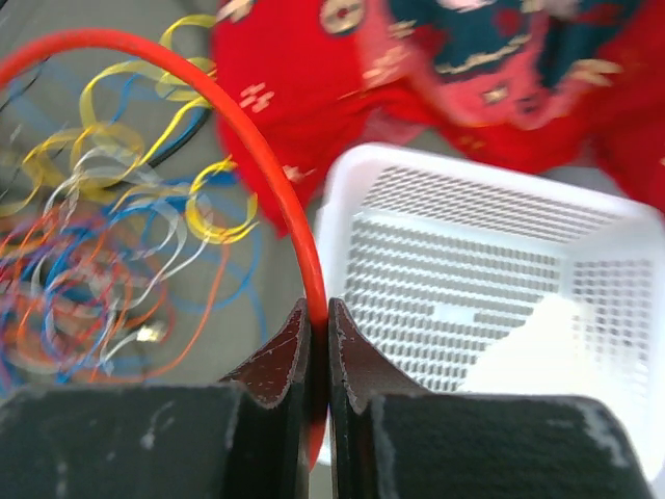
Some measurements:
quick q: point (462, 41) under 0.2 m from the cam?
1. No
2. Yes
1
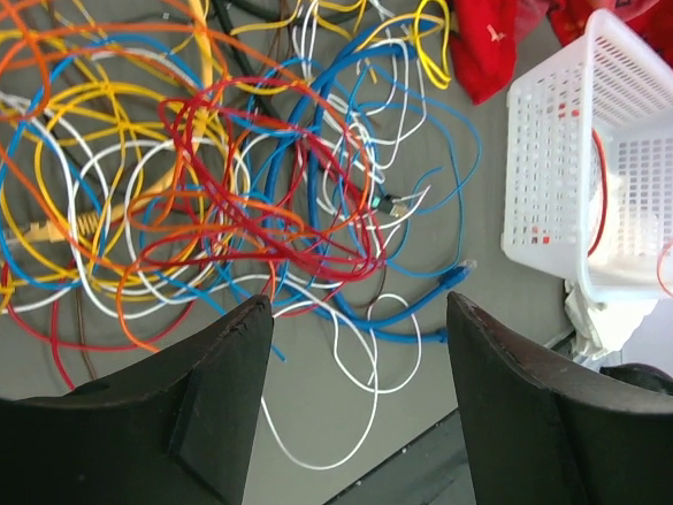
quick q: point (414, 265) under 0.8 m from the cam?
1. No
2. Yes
2
